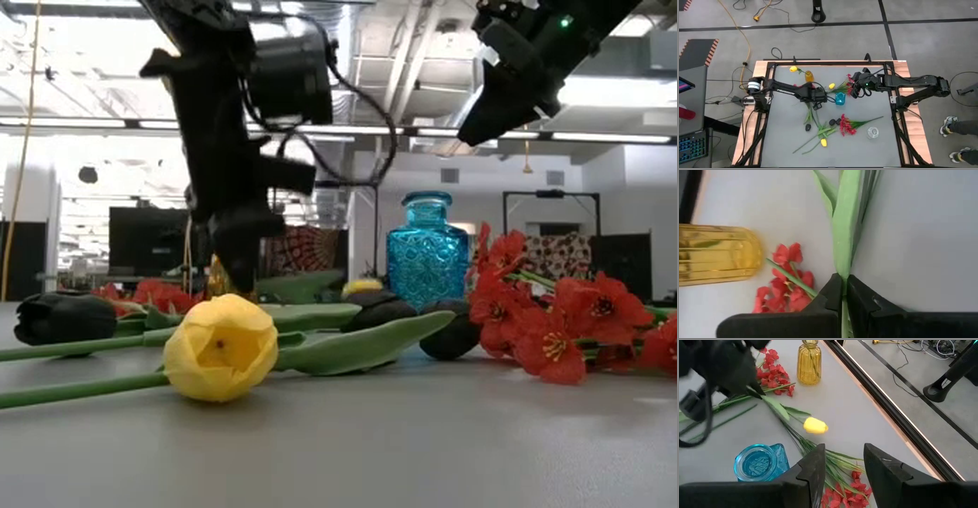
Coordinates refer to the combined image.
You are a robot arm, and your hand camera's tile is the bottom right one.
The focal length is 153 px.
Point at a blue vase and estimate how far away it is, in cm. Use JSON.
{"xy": [761, 462], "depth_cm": 17.8}
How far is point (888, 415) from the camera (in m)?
0.407
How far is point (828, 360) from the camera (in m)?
0.487
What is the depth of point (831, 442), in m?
0.342
